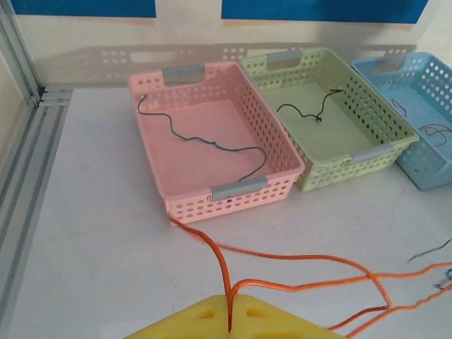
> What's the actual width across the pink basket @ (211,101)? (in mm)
around 228 mm
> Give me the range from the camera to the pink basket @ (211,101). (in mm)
around 673 mm
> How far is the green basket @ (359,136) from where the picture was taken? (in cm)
around 64.2 cm
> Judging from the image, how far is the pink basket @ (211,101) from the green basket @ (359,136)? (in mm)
around 299 mm
